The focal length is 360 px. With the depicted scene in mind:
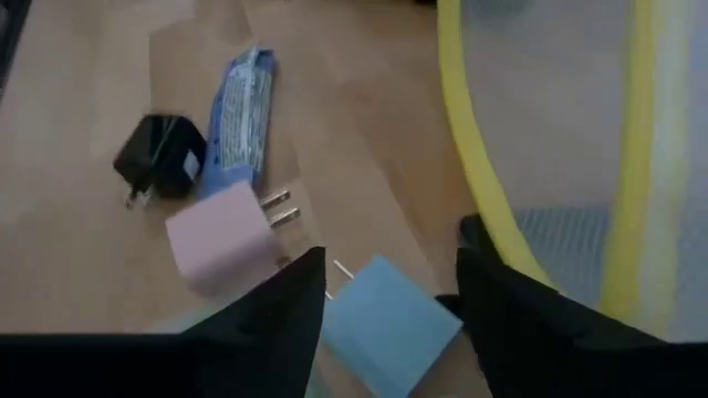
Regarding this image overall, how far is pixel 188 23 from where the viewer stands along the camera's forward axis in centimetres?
31.7

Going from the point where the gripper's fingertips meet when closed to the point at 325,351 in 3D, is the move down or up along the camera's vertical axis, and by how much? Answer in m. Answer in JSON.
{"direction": "down", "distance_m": 0.048}

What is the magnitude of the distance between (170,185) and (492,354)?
182 mm

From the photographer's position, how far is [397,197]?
0.195m

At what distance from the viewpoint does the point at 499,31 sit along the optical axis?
0.849ft

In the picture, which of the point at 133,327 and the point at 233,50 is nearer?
the point at 133,327

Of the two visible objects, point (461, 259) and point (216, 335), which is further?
point (461, 259)

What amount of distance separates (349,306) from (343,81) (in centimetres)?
16.6

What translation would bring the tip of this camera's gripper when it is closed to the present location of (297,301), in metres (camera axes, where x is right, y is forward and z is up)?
(-0.023, -0.037, -0.002)

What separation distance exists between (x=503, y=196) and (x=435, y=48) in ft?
0.438

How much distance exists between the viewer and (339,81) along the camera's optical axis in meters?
0.252

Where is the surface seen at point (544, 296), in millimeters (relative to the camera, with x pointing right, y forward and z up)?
(38, 72, -19)

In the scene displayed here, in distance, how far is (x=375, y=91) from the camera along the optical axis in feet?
0.793

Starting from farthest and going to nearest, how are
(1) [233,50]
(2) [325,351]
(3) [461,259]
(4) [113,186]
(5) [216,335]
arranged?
(1) [233,50]
(4) [113,186]
(2) [325,351]
(3) [461,259]
(5) [216,335]

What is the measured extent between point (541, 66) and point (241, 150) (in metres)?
0.198

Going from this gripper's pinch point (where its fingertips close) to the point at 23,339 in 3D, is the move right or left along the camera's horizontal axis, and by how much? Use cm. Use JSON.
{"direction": "left", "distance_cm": 4.4}

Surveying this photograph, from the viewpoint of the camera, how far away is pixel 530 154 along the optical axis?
7.80 inches

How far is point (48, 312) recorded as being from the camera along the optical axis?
0.599 feet

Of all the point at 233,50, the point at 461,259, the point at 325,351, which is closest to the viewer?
the point at 461,259

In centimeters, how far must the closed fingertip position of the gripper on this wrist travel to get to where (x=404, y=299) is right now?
3.9

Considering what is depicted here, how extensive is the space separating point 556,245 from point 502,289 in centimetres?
11.0

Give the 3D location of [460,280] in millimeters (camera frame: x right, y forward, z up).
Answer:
(30, 103, -23)

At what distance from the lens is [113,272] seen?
7.51 inches

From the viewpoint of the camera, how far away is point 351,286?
145mm

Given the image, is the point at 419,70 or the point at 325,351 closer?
the point at 325,351

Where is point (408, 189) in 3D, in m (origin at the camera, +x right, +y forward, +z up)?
(0.028, 0.197, 0.006)

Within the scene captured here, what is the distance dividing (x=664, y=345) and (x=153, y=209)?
0.230m
